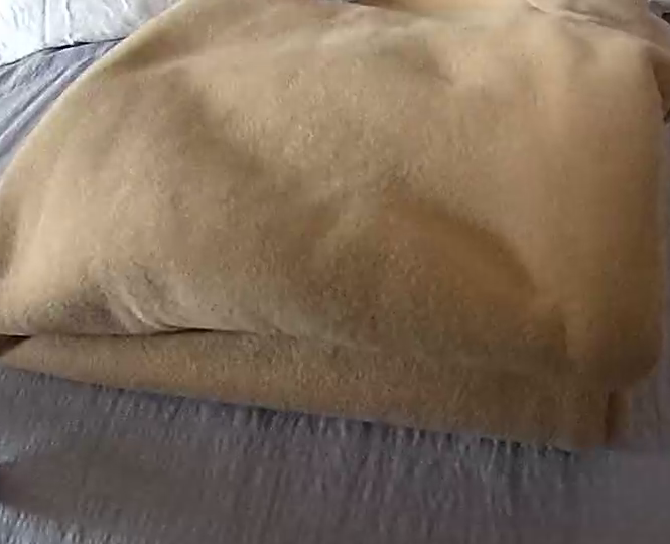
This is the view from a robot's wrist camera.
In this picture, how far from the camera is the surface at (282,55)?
0.177 m.
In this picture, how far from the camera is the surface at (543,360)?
0.099 m.
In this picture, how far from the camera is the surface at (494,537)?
0.115 m.
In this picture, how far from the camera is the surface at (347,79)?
0.156 m.
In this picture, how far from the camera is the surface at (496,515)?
0.119 m.
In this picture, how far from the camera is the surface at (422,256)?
0.112 m.
